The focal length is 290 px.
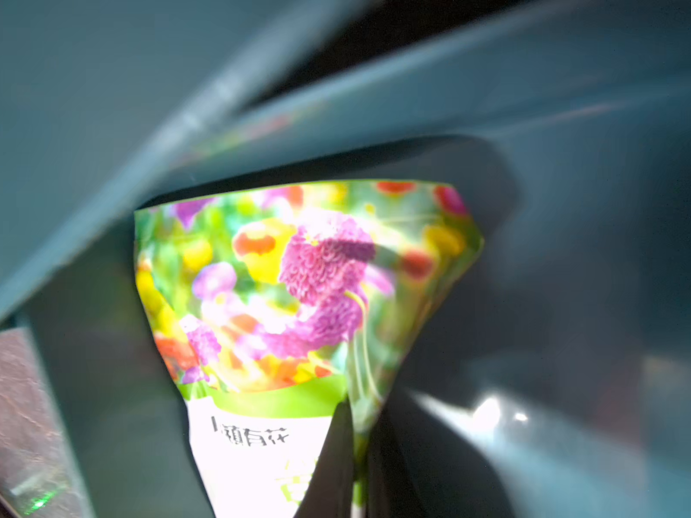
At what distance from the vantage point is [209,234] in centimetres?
9.8

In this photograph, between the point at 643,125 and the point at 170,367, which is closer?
the point at 643,125

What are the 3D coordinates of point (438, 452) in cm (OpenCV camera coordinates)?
(3.6, 6.9, 11.1)

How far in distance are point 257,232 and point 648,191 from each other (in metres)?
0.105

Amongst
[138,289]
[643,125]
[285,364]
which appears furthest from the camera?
[138,289]

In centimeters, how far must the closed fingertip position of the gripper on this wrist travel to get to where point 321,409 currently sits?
1.3

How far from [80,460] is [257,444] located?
2.71 inches

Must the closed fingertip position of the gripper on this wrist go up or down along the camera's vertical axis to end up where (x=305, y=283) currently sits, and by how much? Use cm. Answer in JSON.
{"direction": "up", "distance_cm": 4.2}

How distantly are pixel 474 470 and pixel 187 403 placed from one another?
4.59 inches

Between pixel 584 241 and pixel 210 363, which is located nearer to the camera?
pixel 584 241

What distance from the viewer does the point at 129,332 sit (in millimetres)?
127

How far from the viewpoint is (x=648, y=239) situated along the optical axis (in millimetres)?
71

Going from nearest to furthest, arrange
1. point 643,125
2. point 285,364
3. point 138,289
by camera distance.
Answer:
point 643,125 → point 285,364 → point 138,289

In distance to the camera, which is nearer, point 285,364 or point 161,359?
point 285,364

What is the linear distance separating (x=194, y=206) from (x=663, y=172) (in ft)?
0.429

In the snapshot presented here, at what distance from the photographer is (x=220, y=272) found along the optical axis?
9.8 centimetres

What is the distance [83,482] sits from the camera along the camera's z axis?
115 millimetres

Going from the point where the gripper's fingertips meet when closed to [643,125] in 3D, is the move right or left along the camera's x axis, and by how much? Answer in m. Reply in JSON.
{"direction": "right", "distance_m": 0.066}

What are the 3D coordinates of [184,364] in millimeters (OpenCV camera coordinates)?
(-63, 39, 118)

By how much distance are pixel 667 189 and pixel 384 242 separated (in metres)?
0.070

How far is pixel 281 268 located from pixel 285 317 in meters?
0.014

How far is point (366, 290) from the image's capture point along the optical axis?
0.084 meters

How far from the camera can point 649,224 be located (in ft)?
0.229

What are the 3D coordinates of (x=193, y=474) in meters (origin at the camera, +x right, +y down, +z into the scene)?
(-0.072, 0.095, 0.142)

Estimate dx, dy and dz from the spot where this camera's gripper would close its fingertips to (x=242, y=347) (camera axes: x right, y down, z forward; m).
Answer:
(-0.039, -0.022, 0.003)

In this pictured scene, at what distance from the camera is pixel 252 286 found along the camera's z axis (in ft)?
0.311

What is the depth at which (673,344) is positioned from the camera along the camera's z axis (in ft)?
0.245
